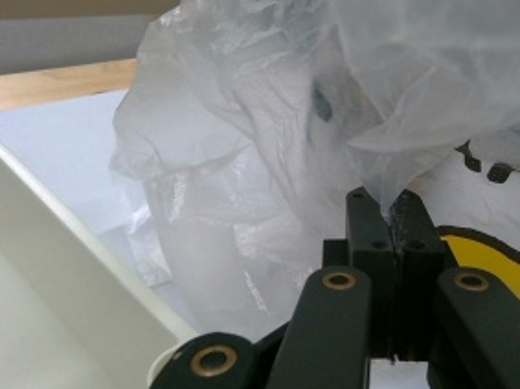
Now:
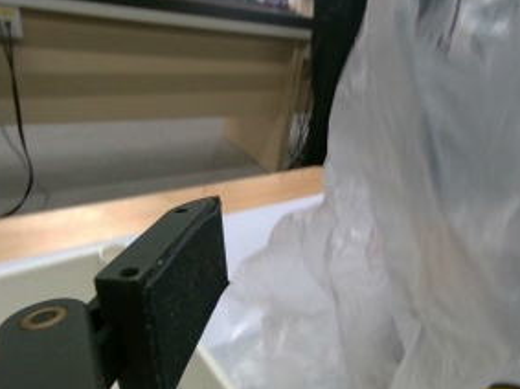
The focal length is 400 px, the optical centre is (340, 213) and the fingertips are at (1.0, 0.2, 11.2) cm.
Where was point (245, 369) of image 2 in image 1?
[155, 259]
